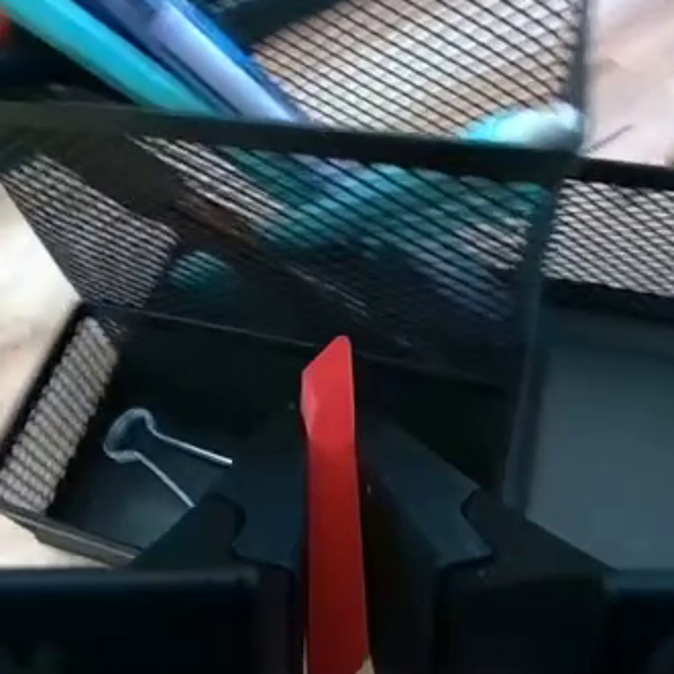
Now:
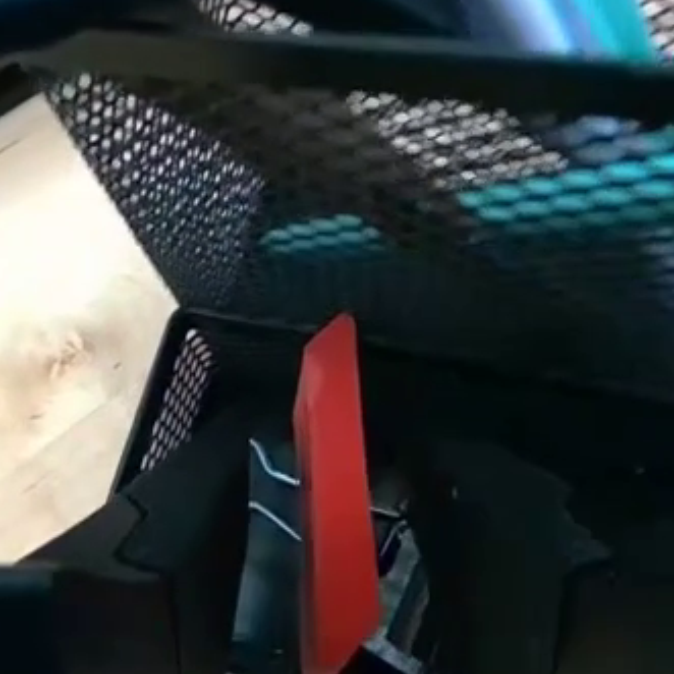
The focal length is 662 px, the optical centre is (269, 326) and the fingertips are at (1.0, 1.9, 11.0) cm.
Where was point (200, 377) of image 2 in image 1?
[95, 352]
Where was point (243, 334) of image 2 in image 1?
[125, 320]
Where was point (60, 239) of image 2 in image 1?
[25, 262]
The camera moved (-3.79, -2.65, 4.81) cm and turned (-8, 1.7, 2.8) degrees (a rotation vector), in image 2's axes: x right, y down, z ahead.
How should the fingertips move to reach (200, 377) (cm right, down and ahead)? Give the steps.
Same point in image 1: (95, 352)
Lens distortion: small
Corrected for the turn = (95, 352) rotated by (8, -1.7, -2.8) degrees = (72, 268)
Disparity in x = 72 - 200 = -128 px
Pixels from centre = 72 - 269 = -197 px
Depth = (focal length × move right - pixels from centre × move ahead) / disparity = (662 × (-3.79) - (-197) × 4.81) / (-128) = (-2508.98 - (-947.57)) / (-128) = -1561.41 / (-128) = 12.2 cm
Right of the camera = (x - centre x) × depth / focal length = (200 - 269) × 12.2 / 662 = -1.3 cm
Down from the camera = (y - centre y) × depth / focal length = (377 - 326) × 12.2 / 662 = 0.9 cm
From the fingertips = (right, down, depth) - fingertips = (-1.3, 0.9, 12.2) - (1.0, 1.9, 11.0) = (-2.3, -1.0, 1.2) cm
Would closing now pinch that exact spot? maybe
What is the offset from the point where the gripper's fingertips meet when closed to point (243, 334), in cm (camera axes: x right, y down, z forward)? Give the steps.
Same point in image 1: (125, 320)
Lens distortion: small
Corrected for the turn = (125, 320) rotated by (8, -1.7, -2.8) degrees = (100, 234)
Disparity in x = 100 - 243 = -143 px
Pixels from centre = 100 - 269 = -169 px
Depth = (focal length × move right - pixels from centre × move ahead) / disparity = (662 × (-3.79) - (-169) × 4.81) / (-143) = (-2508.98 - (-812.89)) / (-143) = -1696.09 / (-143) = 11.9 cm
Right of the camera = (x - centre x) × depth / focal length = (243 - 269) × 11.9 / 662 = -0.5 cm
Down from the camera = (y - centre y) × depth / focal length = (334 - 326) × 11.9 / 662 = 0.1 cm
From the fingertips = (right, down, depth) - fingertips = (-0.5, 0.1, 11.9) - (1.0, 1.9, 11.0) = (-1.5, -1.8, 0.9) cm
Would closing now pinch that exact spot? maybe
